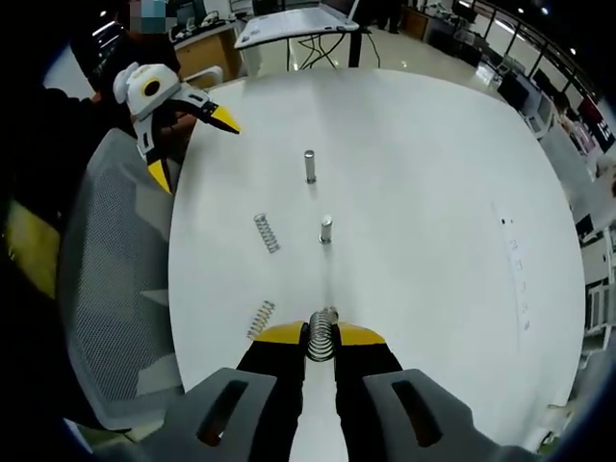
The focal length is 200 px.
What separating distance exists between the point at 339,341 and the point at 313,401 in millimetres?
189

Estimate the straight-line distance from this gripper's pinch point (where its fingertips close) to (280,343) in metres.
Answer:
0.049

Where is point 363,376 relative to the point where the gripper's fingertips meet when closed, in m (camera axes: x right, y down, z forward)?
(0.013, -0.012, -0.068)

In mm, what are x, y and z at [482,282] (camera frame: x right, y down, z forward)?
(258, 74, 231)

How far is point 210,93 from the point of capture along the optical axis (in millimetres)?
394

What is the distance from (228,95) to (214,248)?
38.7 centimetres

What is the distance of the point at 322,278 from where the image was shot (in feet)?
0.799

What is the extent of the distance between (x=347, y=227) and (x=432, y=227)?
0.127 meters

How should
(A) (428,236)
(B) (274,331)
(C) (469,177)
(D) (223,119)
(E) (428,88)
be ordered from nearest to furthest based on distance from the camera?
(B) (274,331), (D) (223,119), (A) (428,236), (C) (469,177), (E) (428,88)

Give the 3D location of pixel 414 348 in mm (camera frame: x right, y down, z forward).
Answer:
(126, 146, 210)

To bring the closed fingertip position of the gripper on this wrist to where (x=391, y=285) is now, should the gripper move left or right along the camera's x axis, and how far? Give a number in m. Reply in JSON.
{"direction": "right", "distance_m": 0.091}

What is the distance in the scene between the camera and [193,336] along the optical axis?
219 millimetres

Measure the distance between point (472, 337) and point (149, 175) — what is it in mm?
576

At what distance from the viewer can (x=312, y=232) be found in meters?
0.263

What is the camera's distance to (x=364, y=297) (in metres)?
0.235

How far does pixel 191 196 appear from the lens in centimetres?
28.8

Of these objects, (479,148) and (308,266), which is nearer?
(308,266)

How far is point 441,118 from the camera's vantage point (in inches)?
13.54

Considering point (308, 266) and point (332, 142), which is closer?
point (308, 266)

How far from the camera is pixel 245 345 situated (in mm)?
217

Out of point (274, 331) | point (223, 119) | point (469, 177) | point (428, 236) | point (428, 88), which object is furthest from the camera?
point (428, 88)

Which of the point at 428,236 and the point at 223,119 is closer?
the point at 223,119

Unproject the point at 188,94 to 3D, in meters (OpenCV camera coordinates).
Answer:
(-0.178, -0.195, 0.192)

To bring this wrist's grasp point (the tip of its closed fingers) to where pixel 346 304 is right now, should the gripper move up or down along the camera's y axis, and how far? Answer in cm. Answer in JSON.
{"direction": "down", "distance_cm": 2.2}

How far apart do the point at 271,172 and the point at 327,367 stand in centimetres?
28.0

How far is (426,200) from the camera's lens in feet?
0.904

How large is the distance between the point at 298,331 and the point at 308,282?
0.485 feet
